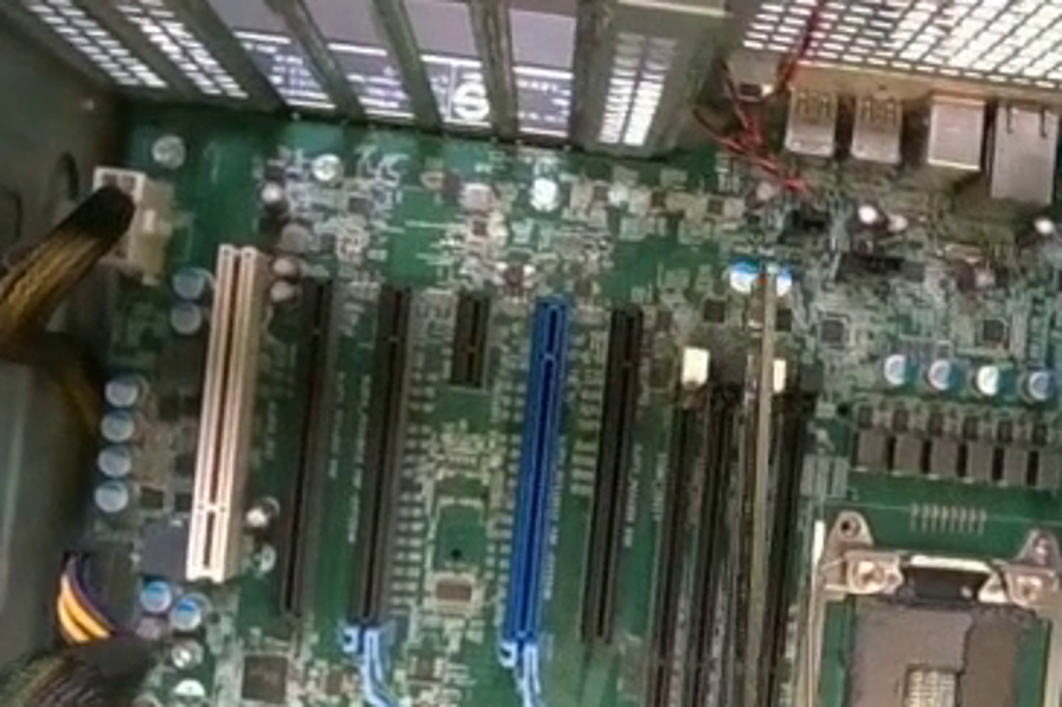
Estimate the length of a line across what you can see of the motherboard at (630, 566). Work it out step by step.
True size: about 26.0 cm
Edge pixels: (82, 558), (1060, 574)
Apparent size = sqrt((1060 - 82)^2 + (574 - 558)^2) = 978 px
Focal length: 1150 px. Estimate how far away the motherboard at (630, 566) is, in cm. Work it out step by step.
Depth = focal length * true size / apparent size = 1150 * 26.0 / 978 = 30.6 cm
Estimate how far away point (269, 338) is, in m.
0.31
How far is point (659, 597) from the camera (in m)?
0.31
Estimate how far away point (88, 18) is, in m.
0.24
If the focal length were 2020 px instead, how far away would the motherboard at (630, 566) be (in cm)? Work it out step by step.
Depth = focal length * true size / apparent size = 2020 * 26.0 / 978 = 53.7 cm
